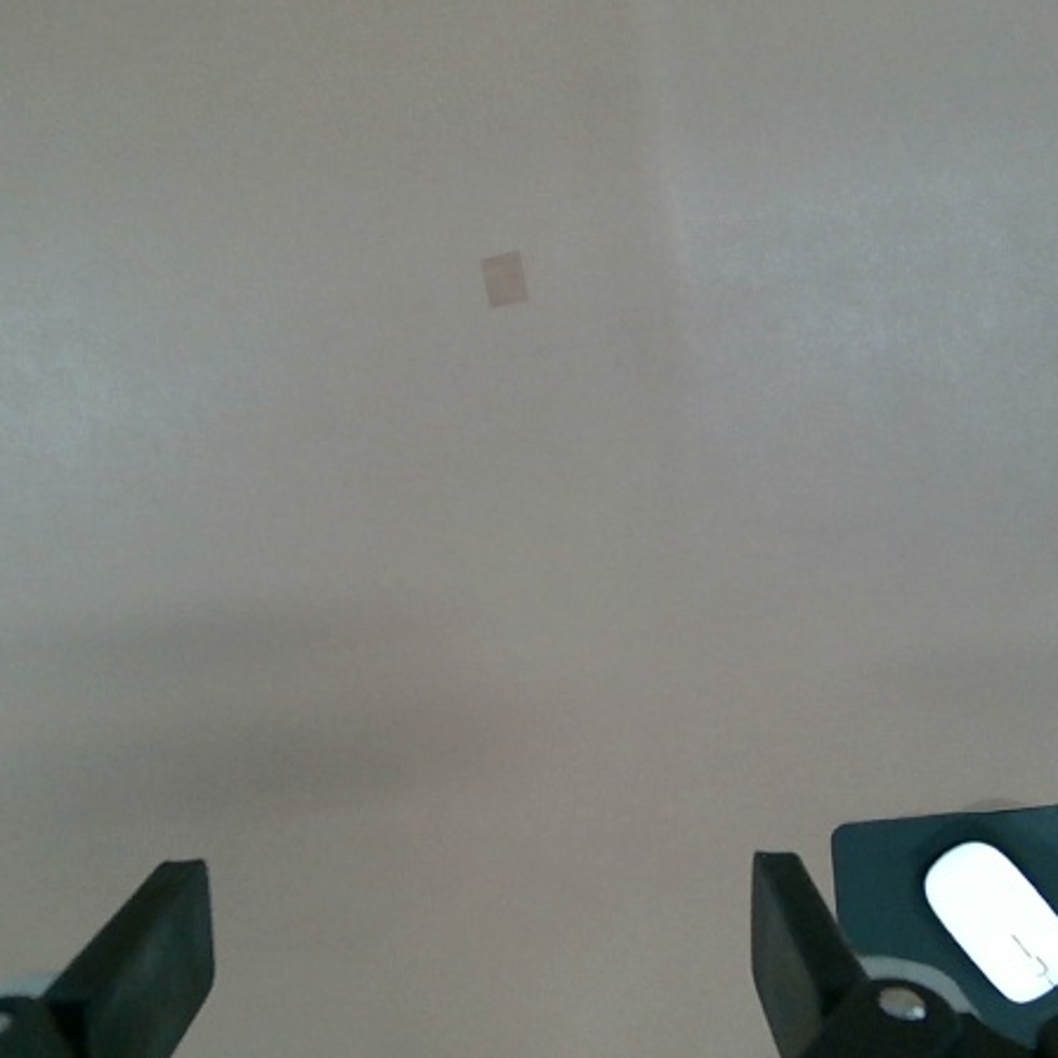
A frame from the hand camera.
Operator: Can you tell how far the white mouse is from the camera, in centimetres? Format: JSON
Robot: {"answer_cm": 55.6}
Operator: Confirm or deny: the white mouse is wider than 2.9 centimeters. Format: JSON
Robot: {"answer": true}
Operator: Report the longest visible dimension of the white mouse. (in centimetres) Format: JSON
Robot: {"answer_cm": 10.4}
